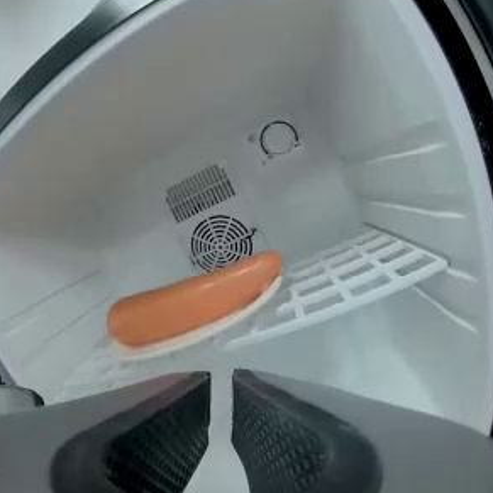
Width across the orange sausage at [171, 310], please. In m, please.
It's about 0.042 metres across.

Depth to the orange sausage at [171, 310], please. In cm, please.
The depth is 21.3 centimetres.

